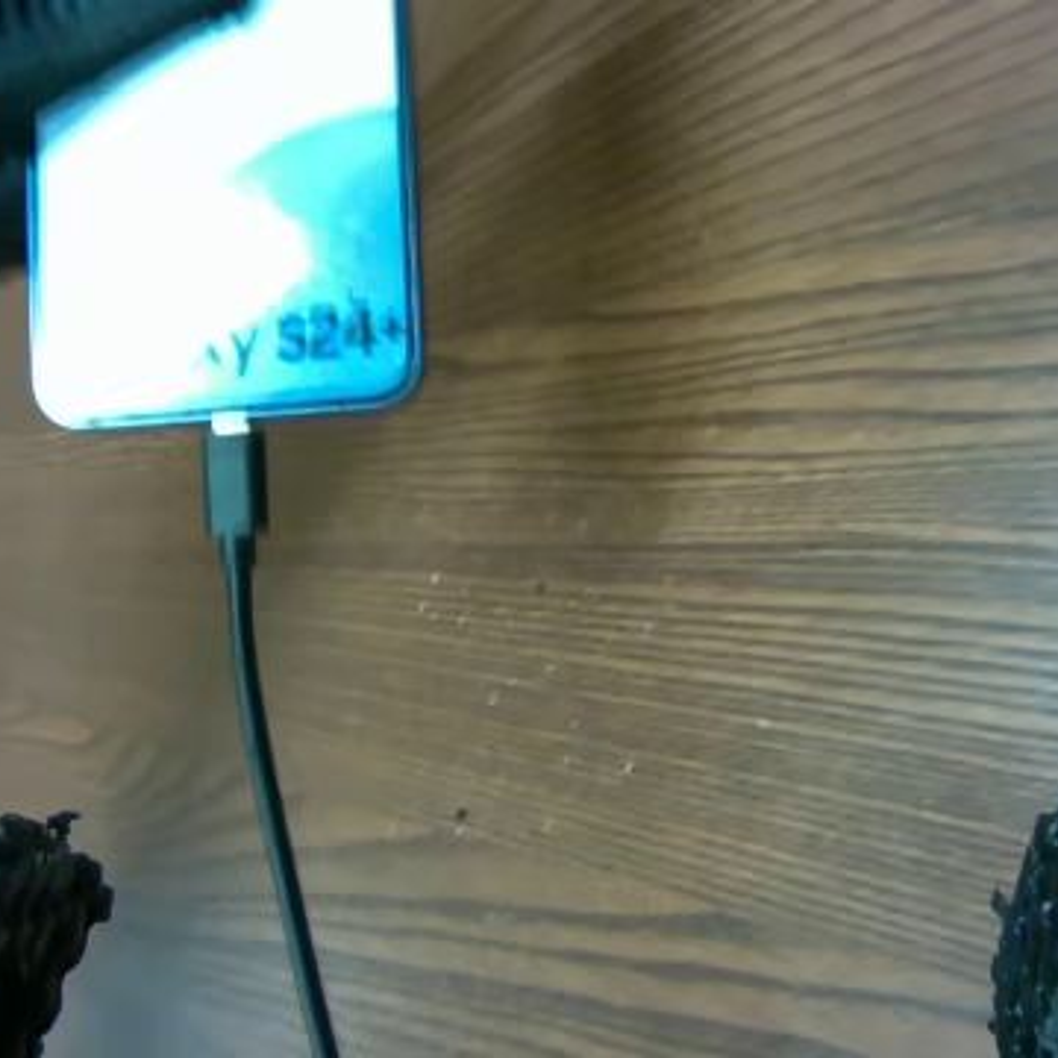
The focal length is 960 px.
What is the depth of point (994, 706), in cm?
19.6
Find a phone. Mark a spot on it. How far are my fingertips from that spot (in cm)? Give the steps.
Where the fingertips would meet: pixel (553, 875), depth ≈ 9.5 cm
Phone: pixel (221, 177), depth ≈ 17.7 cm
Forward = object depth - fingertip depth = 17.7 - 9.5 = 8.2 cm
Right of the fingertips ≈ -6.2 cm
Down from the fingertips ≈ -10.0 cm
Total distance = sqrt(forward^2 + right^2 + down^2) = sqrt(8.2^2 + (-6.2)^2 + (-10.0)^2) = 14.3 cm
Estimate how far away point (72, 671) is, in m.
0.50
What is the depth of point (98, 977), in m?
0.44
